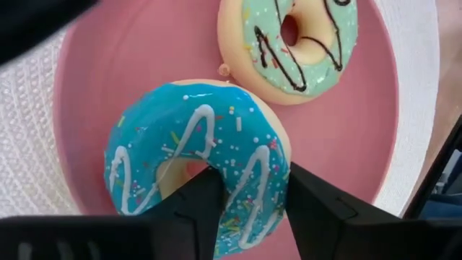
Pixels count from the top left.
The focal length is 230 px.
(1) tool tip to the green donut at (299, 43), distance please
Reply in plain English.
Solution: Distance from the claw tips to the green donut at (299, 43) is estimated at 75 mm.
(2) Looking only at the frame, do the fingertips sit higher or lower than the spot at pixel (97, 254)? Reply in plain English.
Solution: In the frame, the fingertips appear higher than the spot at pixel (97, 254).
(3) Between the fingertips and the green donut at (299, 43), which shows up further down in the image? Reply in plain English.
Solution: In the image, the fingertips appear further down.
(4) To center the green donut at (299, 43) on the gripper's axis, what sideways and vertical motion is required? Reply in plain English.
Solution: The in-plane displacement from the gripper axis to the green donut at (299, 43) amounts to 27 mm to the right and 57 mm up.
